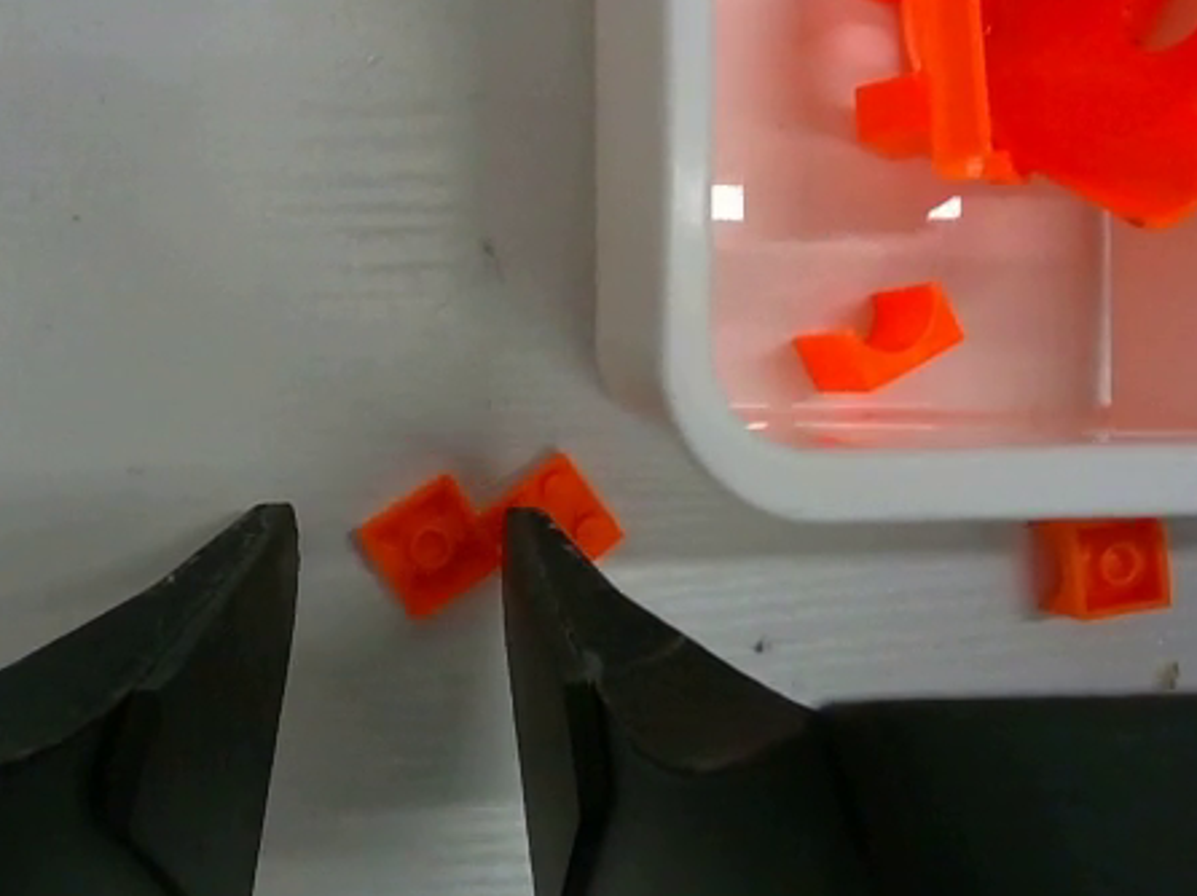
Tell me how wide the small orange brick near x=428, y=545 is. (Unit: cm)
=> Maybe 1.6cm.
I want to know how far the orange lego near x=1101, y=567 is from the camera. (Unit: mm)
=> I'd say 159mm.
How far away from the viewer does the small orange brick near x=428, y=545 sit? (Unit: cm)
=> 15.3cm or so.
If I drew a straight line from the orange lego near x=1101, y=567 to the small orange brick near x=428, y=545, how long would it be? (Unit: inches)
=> About 4.1in.
